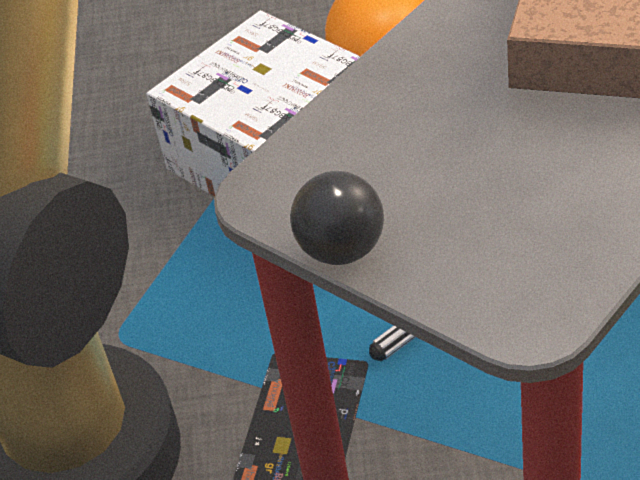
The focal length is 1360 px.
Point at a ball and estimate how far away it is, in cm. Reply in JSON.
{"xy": [337, 217], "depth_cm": 43.0}
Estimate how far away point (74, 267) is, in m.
0.578
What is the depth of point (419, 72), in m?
0.517
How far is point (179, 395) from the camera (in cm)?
73.2
